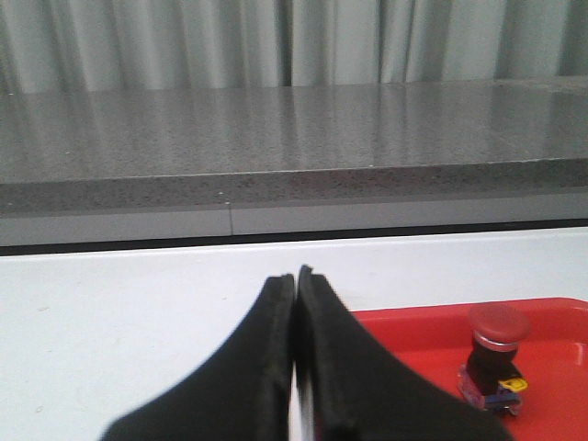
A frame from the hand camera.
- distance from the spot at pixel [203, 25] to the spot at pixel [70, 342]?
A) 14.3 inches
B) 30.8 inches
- B
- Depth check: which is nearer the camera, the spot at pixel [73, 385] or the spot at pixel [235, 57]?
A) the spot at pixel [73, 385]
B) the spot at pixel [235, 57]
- A
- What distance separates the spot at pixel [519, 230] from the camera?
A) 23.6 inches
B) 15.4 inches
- A
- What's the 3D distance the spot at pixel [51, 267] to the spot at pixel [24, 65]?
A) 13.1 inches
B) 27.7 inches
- B
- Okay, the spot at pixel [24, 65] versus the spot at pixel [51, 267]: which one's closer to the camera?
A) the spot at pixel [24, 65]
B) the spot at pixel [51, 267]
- B
